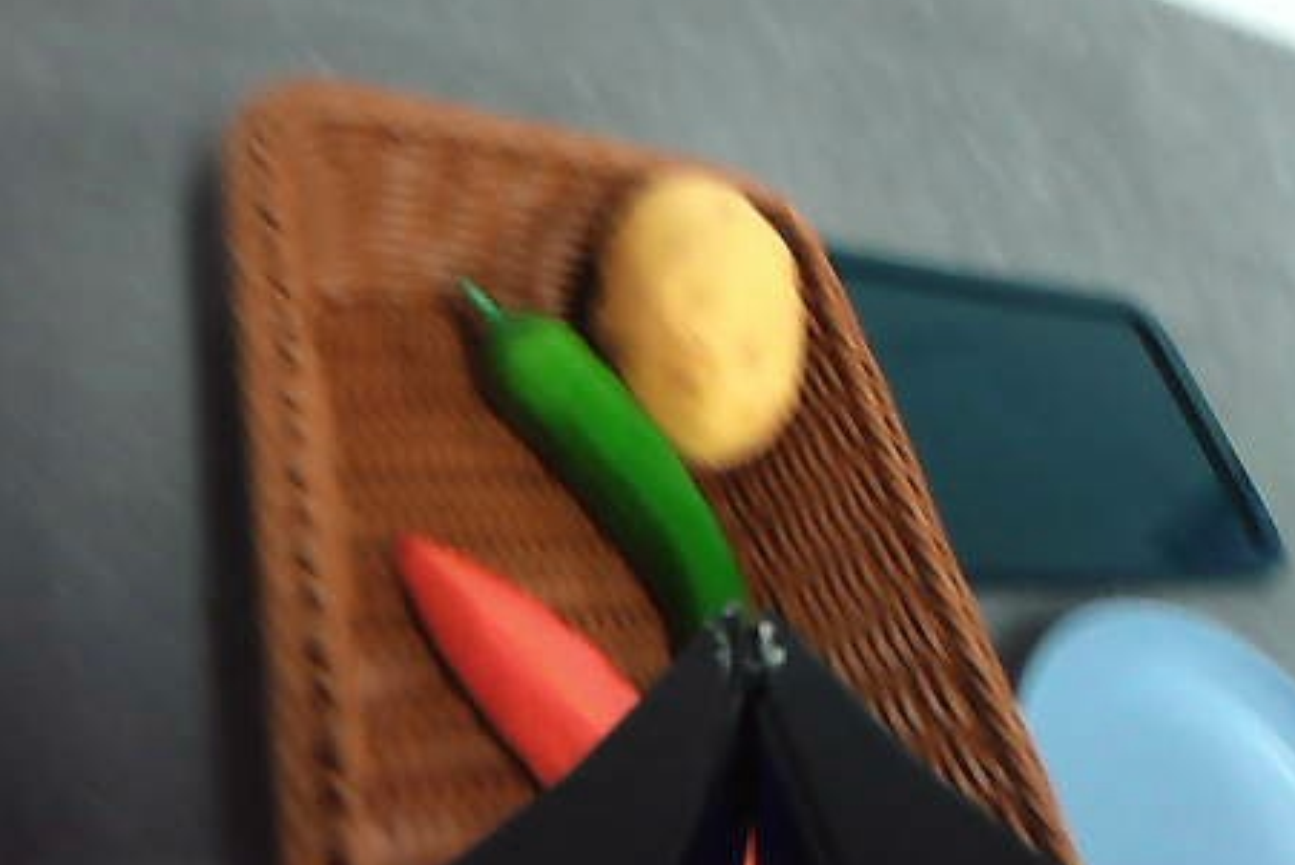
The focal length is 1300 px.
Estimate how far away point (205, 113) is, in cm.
42.5
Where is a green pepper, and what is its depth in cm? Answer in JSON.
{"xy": [615, 458], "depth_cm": 37.1}
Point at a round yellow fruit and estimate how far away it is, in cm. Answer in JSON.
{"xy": [702, 317], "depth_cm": 38.1}
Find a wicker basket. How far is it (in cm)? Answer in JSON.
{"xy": [323, 561], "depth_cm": 27.6}
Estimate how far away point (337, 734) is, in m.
0.255
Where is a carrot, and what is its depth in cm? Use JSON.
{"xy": [524, 653], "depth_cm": 32.0}
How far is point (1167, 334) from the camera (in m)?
0.681
